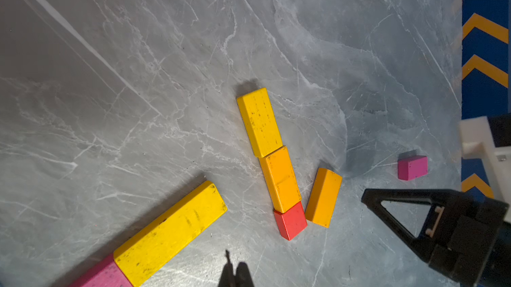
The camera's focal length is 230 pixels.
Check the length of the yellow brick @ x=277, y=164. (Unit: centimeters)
6.0 centimeters.
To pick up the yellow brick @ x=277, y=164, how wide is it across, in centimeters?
3.2 centimeters.
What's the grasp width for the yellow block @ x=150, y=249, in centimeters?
3.2 centimeters.
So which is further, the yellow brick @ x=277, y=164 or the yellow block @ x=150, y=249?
The yellow brick.
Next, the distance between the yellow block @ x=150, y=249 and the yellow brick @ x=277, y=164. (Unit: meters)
0.134 meters.
